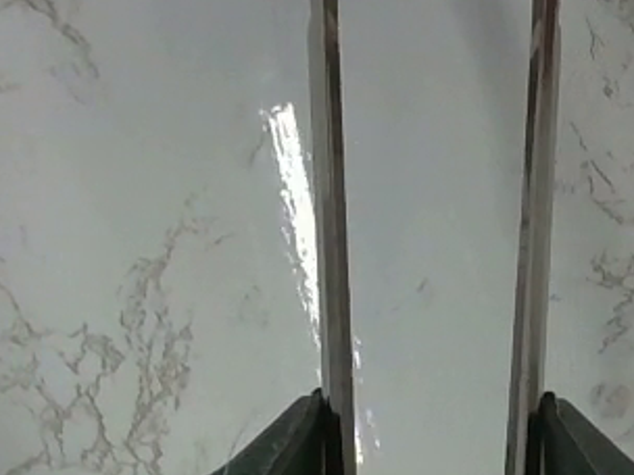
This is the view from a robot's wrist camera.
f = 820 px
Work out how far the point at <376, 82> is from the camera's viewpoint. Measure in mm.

229mm.

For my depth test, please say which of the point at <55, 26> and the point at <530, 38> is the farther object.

The point at <55, 26>.

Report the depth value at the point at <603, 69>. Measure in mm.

212mm.

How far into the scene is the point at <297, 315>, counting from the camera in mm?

254mm.

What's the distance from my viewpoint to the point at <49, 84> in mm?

253mm.

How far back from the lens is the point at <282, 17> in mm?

231mm.

